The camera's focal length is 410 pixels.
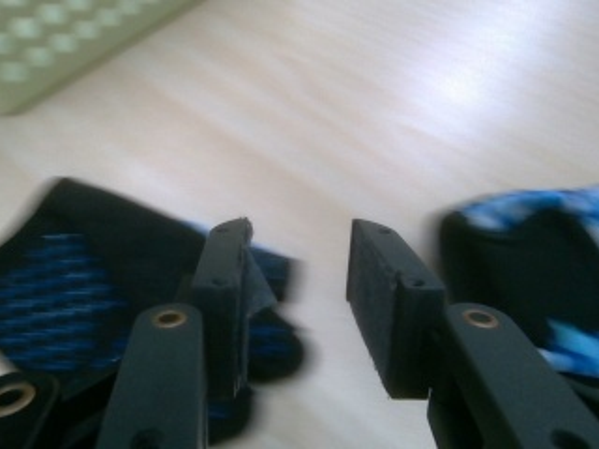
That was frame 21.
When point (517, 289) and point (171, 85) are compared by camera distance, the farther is point (171, 85).
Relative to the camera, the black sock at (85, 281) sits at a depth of 15 cm.
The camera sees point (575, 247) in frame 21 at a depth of 18 cm.
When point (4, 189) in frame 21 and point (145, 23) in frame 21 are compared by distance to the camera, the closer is point (4, 189) in frame 21.
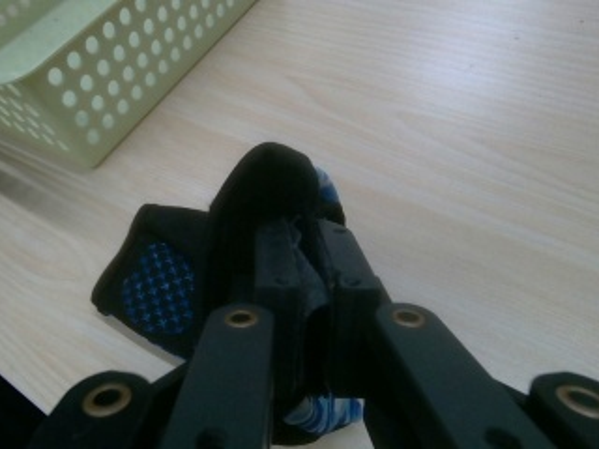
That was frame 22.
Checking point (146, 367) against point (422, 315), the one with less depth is point (422, 315).
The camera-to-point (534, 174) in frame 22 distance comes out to 24 cm.
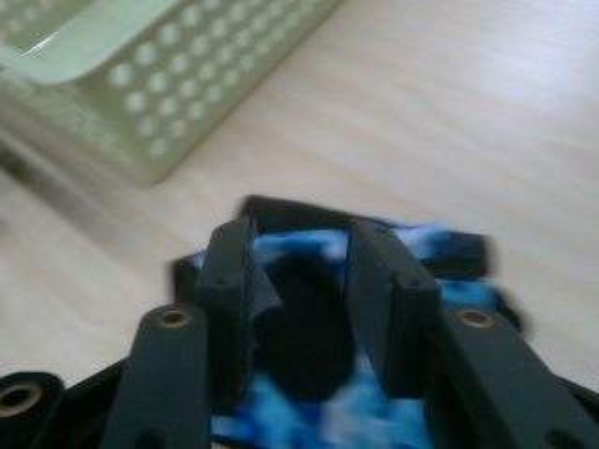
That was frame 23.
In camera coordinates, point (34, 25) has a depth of 29 cm.
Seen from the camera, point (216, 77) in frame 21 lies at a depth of 23 cm.
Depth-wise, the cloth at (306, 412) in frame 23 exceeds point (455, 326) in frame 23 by 7 cm.
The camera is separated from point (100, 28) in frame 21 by 21 cm.
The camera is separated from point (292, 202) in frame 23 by 20 cm.
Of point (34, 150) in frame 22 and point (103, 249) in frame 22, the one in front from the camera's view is point (103, 249) in frame 22.
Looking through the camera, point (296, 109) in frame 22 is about 28 cm away.
